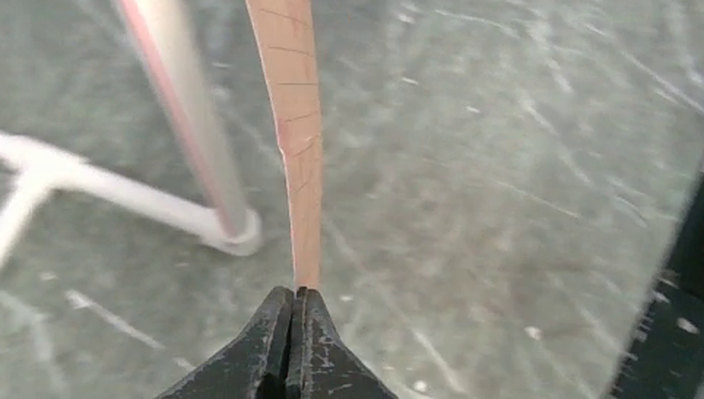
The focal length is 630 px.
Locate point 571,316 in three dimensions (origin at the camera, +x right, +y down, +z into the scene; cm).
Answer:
(18.7, 10.0, 54.3)

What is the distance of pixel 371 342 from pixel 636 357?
8.70 inches

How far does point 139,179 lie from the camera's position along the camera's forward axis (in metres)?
0.576

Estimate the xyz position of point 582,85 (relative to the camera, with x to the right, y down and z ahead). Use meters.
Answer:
(0.227, -0.112, 0.638)

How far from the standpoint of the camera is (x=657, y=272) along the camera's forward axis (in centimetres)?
56.3

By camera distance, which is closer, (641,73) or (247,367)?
(247,367)

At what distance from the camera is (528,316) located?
542mm

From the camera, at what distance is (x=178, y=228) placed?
0.559m

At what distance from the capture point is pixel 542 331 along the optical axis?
1.762ft

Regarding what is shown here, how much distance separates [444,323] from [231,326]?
18.1 centimetres

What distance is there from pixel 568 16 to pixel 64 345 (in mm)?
582

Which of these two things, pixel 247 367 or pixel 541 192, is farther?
pixel 541 192

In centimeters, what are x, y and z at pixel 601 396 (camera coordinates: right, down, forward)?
(20.3, 16.2, 51.7)

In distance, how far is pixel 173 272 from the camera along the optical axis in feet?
1.779

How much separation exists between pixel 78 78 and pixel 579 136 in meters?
0.492

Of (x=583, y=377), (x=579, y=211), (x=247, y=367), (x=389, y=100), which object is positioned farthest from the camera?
(x=389, y=100)

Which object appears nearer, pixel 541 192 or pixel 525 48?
pixel 541 192

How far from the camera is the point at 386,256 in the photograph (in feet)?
1.827

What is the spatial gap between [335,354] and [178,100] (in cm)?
24.1

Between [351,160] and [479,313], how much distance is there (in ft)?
0.594

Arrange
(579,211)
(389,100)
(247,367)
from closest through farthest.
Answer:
(247,367) < (579,211) < (389,100)

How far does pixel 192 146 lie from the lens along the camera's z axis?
0.361 metres

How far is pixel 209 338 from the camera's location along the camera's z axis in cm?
52.1
